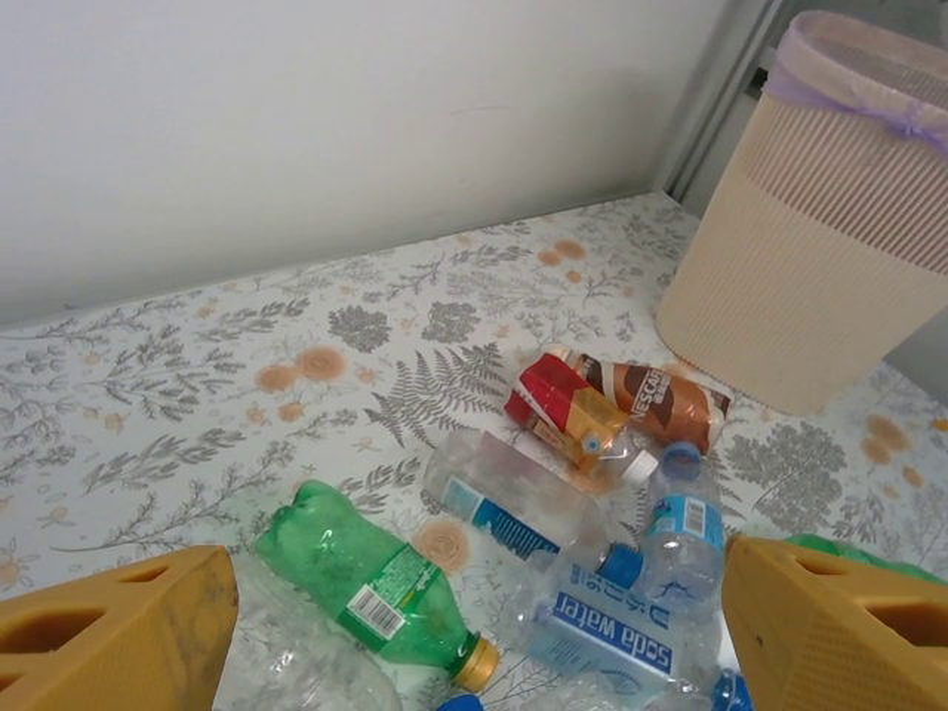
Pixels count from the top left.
Q: If this image were projected onto a thin translucent screen, which side of the white cap near <643, 465> would the gold cap near <482, 662> seem to be on, left or right, to someone standing behind the screen?
A: right
Q: If a left-to-right scan line sweeps across the photo, does it pass the gripper before or after the white cap near <643, 465>?
A: before
Q: Gripper's trailing side when heading for the green bottle near <376, 585>, camera view: left or right?
A: right
Q: If the gripper moved right, as seen from its wrist camera, would that carry it toward the green bottle near <376, 585>?
A: no
Q: If you crop this photo a little at a time from the bottom edge, which of the gold cap near <482, 662> or the white cap near <643, 465> gets cut off first?
A: the gold cap
